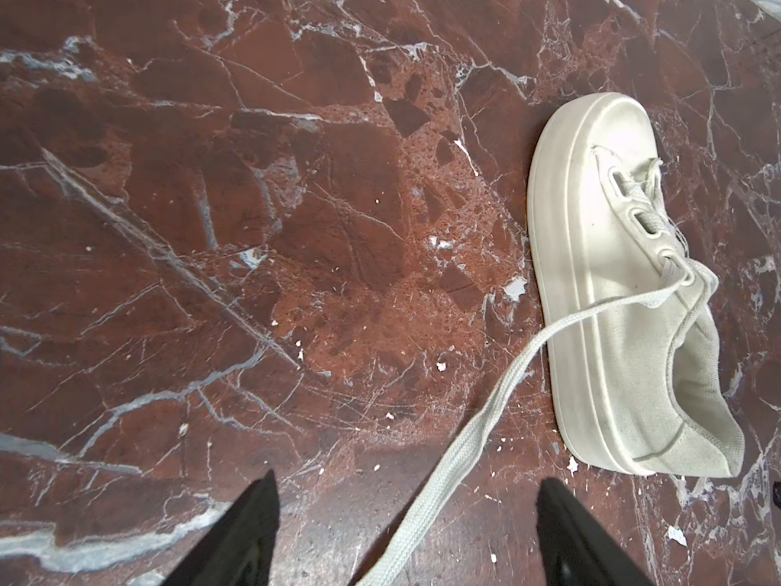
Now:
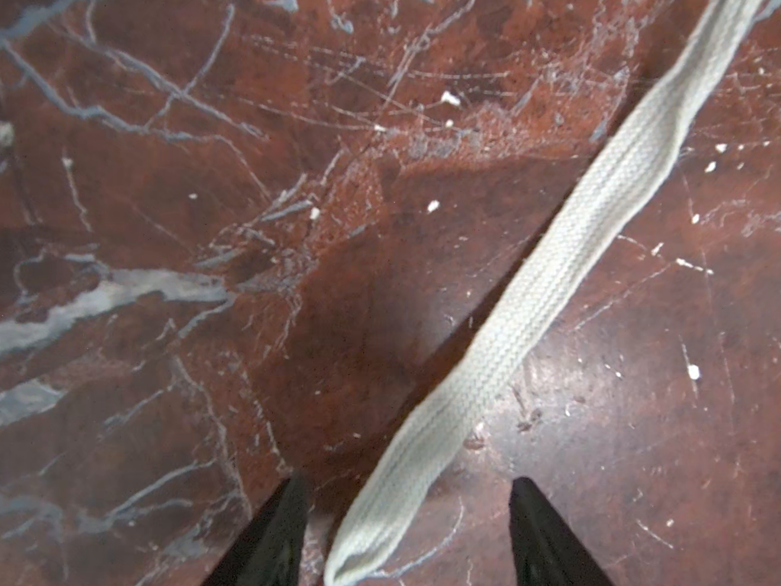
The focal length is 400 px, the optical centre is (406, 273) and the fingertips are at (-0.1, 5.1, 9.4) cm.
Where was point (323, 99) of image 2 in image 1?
[335, 415]
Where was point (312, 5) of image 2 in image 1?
[337, 374]
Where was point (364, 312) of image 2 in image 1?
[337, 524]
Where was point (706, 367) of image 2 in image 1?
[499, 555]
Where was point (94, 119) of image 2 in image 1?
[228, 423]
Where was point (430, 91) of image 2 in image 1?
[381, 412]
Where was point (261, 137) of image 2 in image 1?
[303, 433]
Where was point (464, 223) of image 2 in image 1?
[390, 476]
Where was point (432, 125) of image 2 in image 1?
[380, 428]
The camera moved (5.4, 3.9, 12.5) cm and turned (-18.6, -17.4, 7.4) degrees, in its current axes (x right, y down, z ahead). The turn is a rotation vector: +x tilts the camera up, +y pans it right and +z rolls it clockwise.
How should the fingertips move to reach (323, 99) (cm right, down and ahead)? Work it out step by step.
Match in image 1: (335, 415)
Lens distortion: small, but non-square pixels can throw off triangulation
Depth by eye ≈ 9.8 cm
Right of the camera ≈ -2.0 cm
Down from the camera ≈ -4.0 cm
Offset = (right, down, depth) - fingertips = (-2.0, -4.0, 9.8) - (-0.1, 5.1, 9.4) = (-1.9, -9.1, 0.4) cm
Between the fingers? no
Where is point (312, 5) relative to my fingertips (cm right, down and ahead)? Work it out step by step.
Match in image 1: (337, 374)
Lens distortion: small, but non-square pixels can throw off triangulation
Depth by eye ≈ 9.5 cm
Right of the camera ≈ -2.2 cm
Down from the camera ≈ -6.0 cm
Offset = (right, down, depth) - fingertips = (-2.2, -6.0, 9.5) - (-0.1, 5.1, 9.4) = (-2.1, -11.1, 0.1) cm
Between the fingers? no
